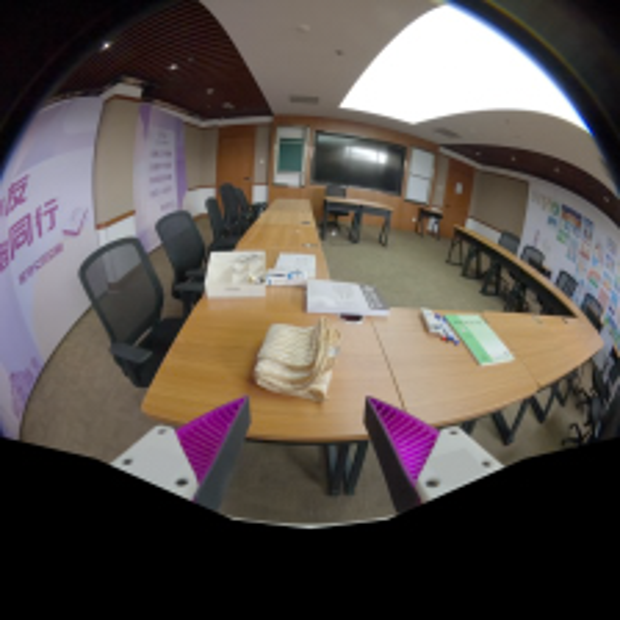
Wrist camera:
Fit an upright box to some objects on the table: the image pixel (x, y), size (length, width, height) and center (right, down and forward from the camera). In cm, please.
1. beige folded cloth: [292, 361]; [16.9, 16.5, 9.3]; [-2.9, 10.6, 54.3] cm

